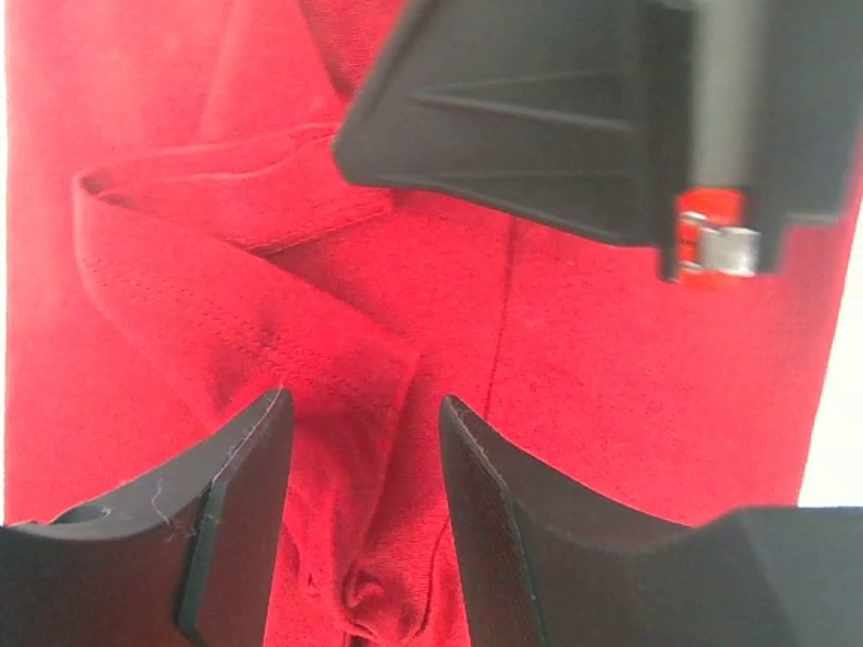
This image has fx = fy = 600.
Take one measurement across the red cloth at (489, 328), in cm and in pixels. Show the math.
Actual size ≈ 24.9 cm
Edge pixels: (10, 327), (832, 330)
Size in pixels = sqrt((832 - 10)^2 + (330 - 327)^2) = 822 px
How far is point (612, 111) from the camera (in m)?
0.094
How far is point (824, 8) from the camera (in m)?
0.061
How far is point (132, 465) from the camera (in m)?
0.183
